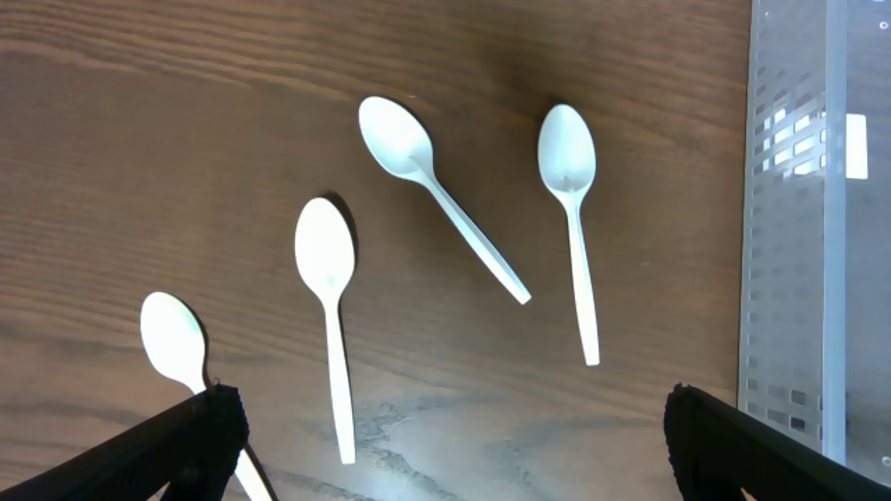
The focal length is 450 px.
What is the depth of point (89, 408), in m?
0.293
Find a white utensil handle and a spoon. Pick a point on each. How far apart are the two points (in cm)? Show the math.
White utensil handle: pixel (586, 312), depth: about 29.3 cm
Spoon: pixel (394, 134), depth: about 30.0 cm
Difference in the image plane: about 17.2 cm
Depth difference = 30.0 - 29.3 = 0.7 cm
Distance = sqrt(difference in the image plane^2 + depth difference^2) = sqrt(17.2^2 + 0.7^2) = 17.2 cm
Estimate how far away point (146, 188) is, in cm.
31.2
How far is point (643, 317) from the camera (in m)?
0.292
